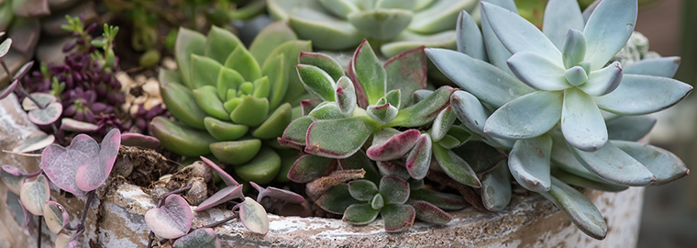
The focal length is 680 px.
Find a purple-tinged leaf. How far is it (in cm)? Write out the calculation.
Pixel: (338, 136)
Edge pixels: (305, 146), (376, 126)
Size in pixels = sqrt((376 - 305)^2 + (146 - 126)^2) = 74 px
Actual size ≈ 3.8 cm
Distance from the camera = focal length * actual size / size in pixels = 680 * 3.8 / 74 = 34.9 cm
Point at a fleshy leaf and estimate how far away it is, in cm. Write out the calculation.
Pixel: (478, 76)
Edge pixels: (425, 52), (523, 95)
Size in pixels = sqrt((523 - 425)^2 + (95 - 52)^2) = 107 px
Actual size ≈ 5.7 cm
Distance from the camera = focal length * actual size / size in pixels = 680 * 5.7 / 107 = 36.2 cm
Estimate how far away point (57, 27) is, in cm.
48.6
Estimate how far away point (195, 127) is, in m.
0.42
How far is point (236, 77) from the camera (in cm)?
42.9
